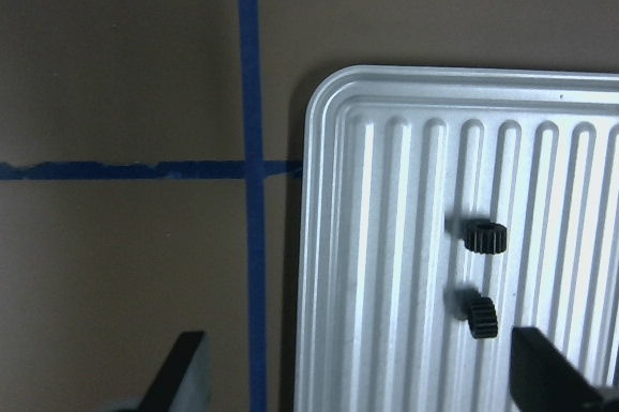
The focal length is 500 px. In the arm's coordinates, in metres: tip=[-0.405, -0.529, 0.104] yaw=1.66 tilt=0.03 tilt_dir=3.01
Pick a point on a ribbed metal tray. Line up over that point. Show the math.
Ribbed metal tray: pixel (418, 151)
Where the gripper would land: (340, 246)
Offset right in the image ≈ 0.044 m
Offset up in the image ≈ 0.053 m
Image right, in the arm's axes = (cos(yaw), sin(yaw)) = (cos(1.66), sin(1.66)) = (-0.089, 0.996)
Image up, in the arm's axes = (-sin(yaw), cos(yaw)) = (-0.996, -0.089)
Move = offset right · image right + offset up · image up = 0.044 · (-0.089, 0.996) + 0.053 · (-0.996, -0.089) = (-0.057, 0.039) m
Goal = tip + move = (-0.405, -0.529) + (-0.057, 0.039) = (-0.462, -0.490) m
Distance to move = √((-0.057)² + 0.039²) = 0.069 m
Lined up to begin with (within 0.02 m)? 0.069 ≥ 0.02, so no
